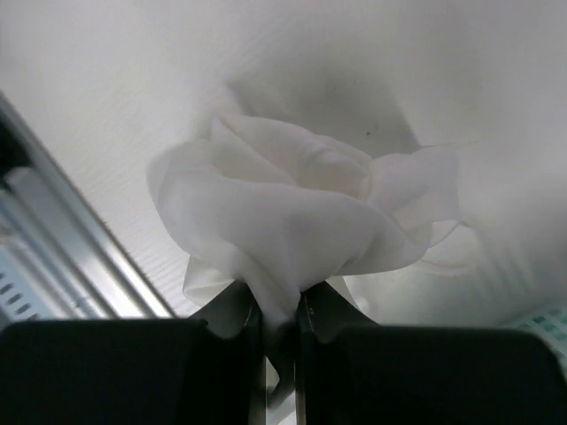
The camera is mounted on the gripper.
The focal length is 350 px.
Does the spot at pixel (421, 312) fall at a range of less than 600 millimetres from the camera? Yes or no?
yes
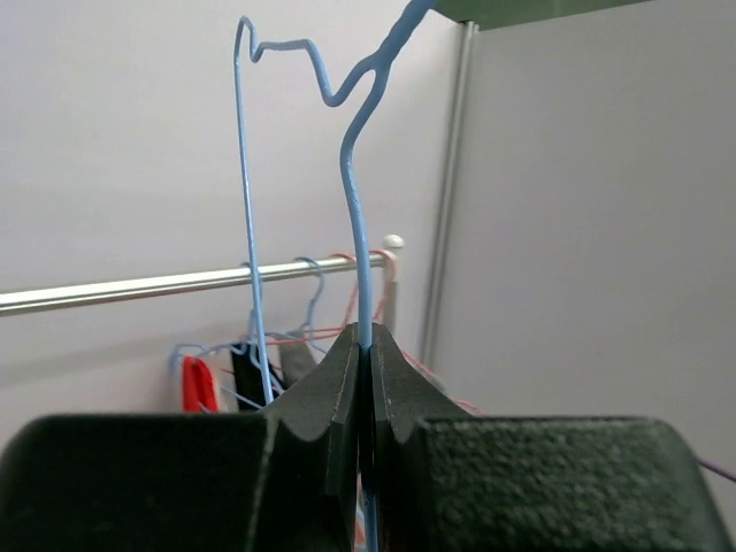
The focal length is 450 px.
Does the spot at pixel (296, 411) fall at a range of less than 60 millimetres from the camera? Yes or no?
no
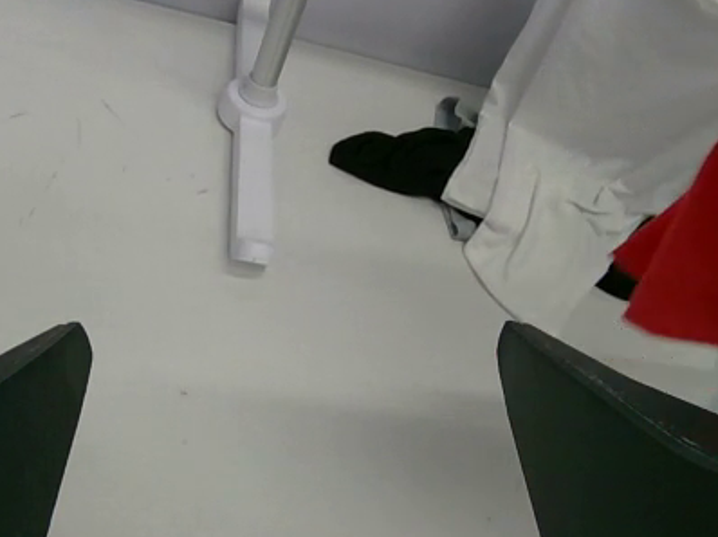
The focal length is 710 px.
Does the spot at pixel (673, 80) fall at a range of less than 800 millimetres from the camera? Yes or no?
yes
